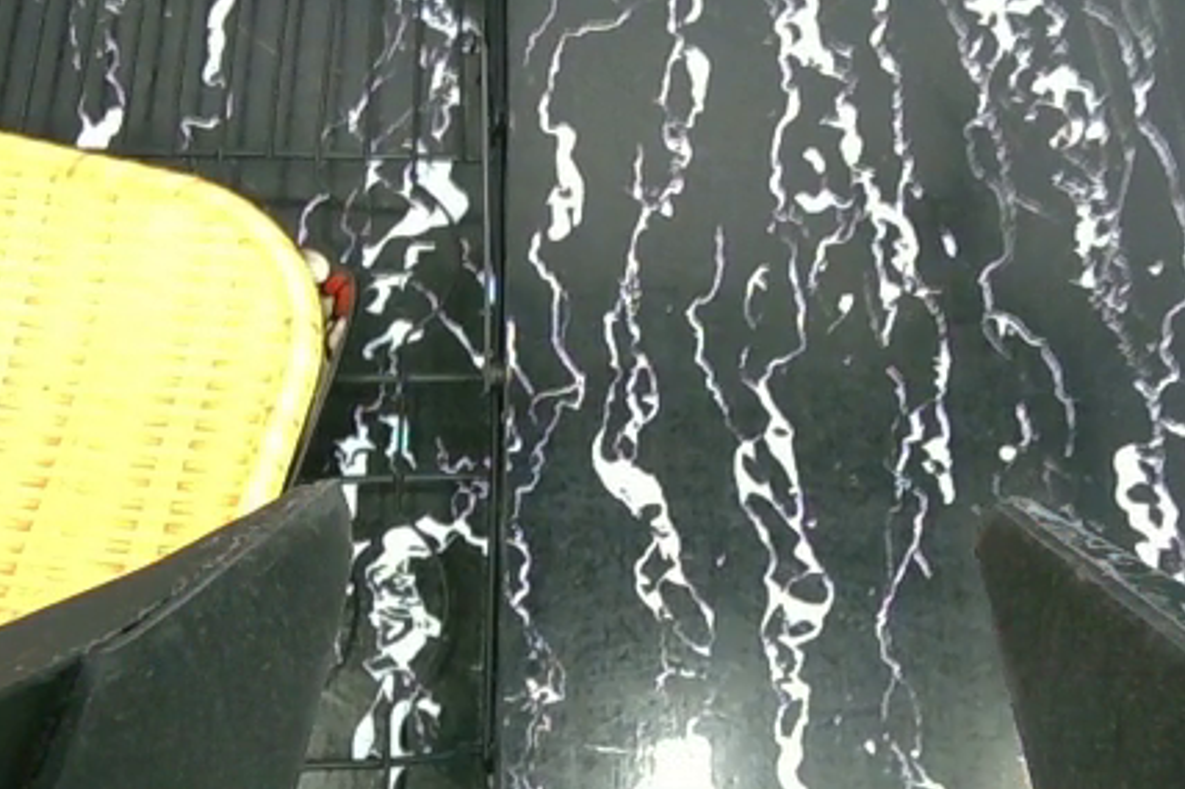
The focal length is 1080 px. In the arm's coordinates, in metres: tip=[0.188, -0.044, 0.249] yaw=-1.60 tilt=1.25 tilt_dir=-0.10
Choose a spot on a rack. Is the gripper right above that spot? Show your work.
Rack: pixel (258, 17)
Spot straight below the gripper: (528, 690)
Gap right in the image ≈ -0.127 m
Gap up in the image ≈ 0.260 m
Image right, in the arm's axes = (cos(yaw), sin(yaw)) = (cos(-1.60), sin(-1.60)) = (-0.029, -1.000)
Image up, in the arm's axes = (-sin(yaw), cos(yaw)) = (1.000, -0.029)
Move = gap right × image right + gap up × image up = -0.127 × (-0.029, -1.000) + 0.260 × (1.000, -0.029) = (0.264, 0.119) m
New position = tip + move = (0.188, -0.044) + (0.264, 0.119) = (0.452, 0.075) m
Distance to move = √(0.264² + 0.119²) = 0.290 m
Lined up (within 0.02 m)? 0.290 ≥ 0.02, so no
